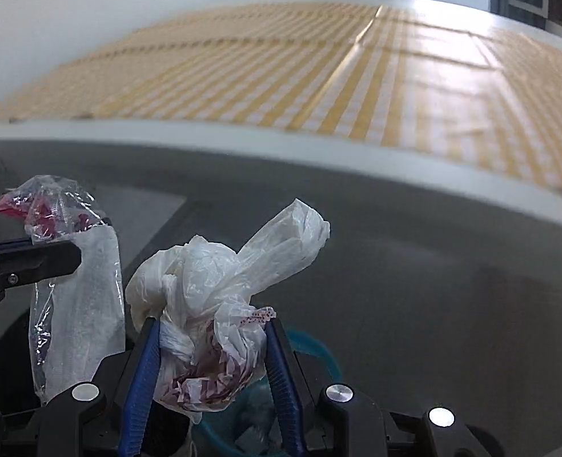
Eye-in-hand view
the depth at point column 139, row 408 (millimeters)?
75mm

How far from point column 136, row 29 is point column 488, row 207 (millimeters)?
957mm

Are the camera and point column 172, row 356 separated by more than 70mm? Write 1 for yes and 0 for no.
1

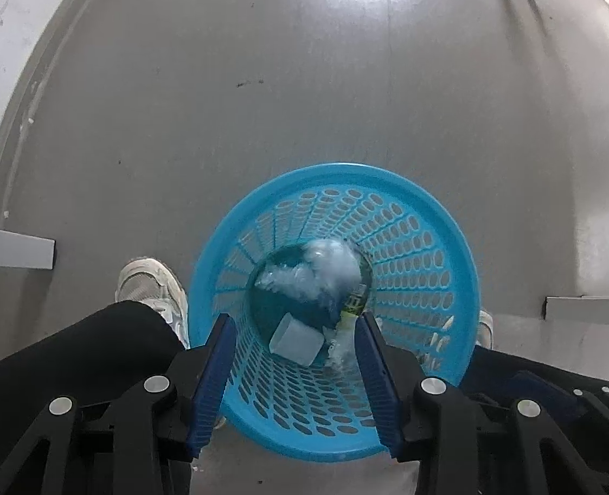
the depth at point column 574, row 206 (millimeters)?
644mm

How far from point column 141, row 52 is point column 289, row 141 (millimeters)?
360mm

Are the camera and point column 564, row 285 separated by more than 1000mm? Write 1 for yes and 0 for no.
0

